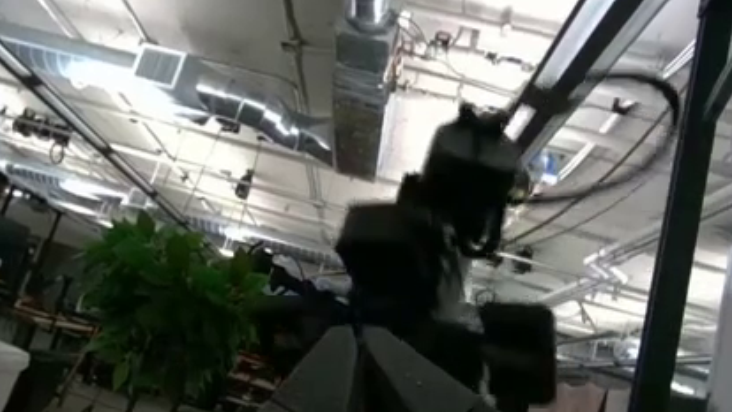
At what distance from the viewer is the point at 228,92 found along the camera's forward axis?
3.891 metres

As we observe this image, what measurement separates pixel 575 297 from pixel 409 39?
329.0cm

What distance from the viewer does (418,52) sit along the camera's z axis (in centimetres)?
340.3

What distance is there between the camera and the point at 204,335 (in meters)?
0.568

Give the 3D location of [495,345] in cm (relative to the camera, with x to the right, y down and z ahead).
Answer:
(7.2, 7.9, 32.6)

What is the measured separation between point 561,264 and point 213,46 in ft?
11.397

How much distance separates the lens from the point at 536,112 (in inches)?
95.96

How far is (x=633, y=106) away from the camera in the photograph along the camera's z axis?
11.074ft

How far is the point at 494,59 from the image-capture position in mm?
3340

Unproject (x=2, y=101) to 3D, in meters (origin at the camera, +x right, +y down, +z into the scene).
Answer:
(-3.223, -0.935, 4.835)

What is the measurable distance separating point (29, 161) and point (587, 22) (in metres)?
4.973

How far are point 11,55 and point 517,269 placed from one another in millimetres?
4450

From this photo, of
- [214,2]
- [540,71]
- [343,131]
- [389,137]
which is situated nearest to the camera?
[540,71]

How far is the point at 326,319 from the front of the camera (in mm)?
350

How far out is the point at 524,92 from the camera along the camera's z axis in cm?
249.5

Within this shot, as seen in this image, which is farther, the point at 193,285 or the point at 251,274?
the point at 251,274

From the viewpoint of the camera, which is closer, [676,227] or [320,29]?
[676,227]

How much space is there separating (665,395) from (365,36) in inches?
97.57

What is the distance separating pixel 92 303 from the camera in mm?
581

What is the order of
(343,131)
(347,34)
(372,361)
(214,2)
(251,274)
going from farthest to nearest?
1. (343,131)
2. (214,2)
3. (347,34)
4. (251,274)
5. (372,361)

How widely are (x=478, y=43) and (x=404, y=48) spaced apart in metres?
0.403

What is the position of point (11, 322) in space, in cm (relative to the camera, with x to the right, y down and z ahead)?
(-268.2, 87.5, 401.4)
